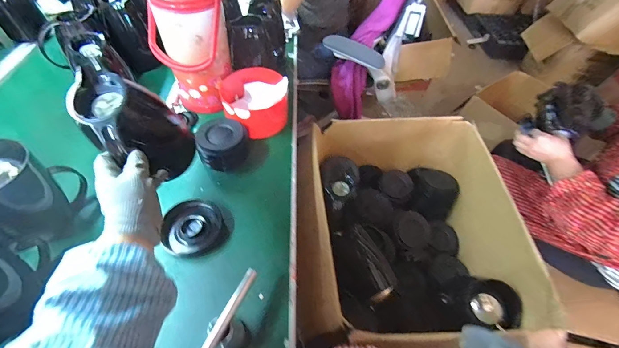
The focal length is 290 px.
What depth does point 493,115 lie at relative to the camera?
5.047 ft

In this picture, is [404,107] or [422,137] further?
[404,107]

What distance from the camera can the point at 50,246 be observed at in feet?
1.747

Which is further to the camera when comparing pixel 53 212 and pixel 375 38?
pixel 375 38

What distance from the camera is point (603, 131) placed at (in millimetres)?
956

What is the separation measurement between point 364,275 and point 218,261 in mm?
406

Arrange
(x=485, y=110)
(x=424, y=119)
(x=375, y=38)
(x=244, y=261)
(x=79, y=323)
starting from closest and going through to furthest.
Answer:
1. (x=79, y=323)
2. (x=244, y=261)
3. (x=424, y=119)
4. (x=375, y=38)
5. (x=485, y=110)

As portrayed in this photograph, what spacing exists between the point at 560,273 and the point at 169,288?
122.2 cm

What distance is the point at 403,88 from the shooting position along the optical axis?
2081 millimetres

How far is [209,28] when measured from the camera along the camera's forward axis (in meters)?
0.651

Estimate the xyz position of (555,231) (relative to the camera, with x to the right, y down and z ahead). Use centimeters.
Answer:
(78.4, 18.3, 91.5)

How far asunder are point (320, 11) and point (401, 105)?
0.982 metres

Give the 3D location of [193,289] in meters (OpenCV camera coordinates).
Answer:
(-0.218, 0.219, 0.544)

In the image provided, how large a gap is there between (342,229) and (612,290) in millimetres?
902

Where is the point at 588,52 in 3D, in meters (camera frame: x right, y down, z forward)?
(1.842, -0.804, 1.900)

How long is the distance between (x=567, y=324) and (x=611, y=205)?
50.4cm

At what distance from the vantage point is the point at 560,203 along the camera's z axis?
77.2 centimetres

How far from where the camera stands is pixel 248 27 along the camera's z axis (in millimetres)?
757

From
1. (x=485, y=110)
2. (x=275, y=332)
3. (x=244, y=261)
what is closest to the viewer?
(x=275, y=332)

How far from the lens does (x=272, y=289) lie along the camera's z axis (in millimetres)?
545

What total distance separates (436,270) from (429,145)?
16.37 inches

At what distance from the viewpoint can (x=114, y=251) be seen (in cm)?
28.0

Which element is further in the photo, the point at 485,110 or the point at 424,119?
the point at 485,110
